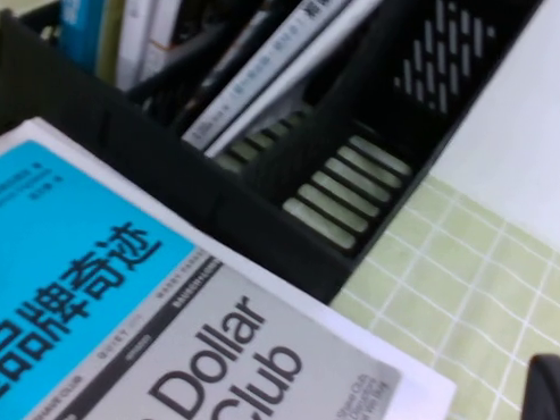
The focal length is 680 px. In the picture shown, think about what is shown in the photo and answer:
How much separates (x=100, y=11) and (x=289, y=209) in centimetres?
18.1

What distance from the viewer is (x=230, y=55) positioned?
39.6cm

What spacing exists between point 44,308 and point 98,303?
0.024 m

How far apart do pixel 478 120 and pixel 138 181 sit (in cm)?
28.0

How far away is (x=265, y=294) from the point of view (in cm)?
36.2

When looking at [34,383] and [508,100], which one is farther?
[508,100]

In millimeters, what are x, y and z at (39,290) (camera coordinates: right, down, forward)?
(-114, 38, 331)

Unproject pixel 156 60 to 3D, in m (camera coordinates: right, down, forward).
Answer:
(-0.080, -0.097, 0.449)

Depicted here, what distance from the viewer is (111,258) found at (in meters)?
0.354

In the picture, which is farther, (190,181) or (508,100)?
(508,100)

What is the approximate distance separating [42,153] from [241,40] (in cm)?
12.9

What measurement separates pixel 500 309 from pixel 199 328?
25.2 centimetres

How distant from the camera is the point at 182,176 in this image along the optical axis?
1.260ft

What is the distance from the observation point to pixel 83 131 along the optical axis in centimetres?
42.0

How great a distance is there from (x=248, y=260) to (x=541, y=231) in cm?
29.5

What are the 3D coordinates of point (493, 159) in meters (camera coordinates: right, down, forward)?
(0.171, -0.041, 0.549)

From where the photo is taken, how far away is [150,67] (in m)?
0.456

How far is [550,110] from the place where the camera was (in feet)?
1.682

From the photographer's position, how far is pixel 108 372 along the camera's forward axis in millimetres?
312

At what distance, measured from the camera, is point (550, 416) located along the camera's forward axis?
0.317ft
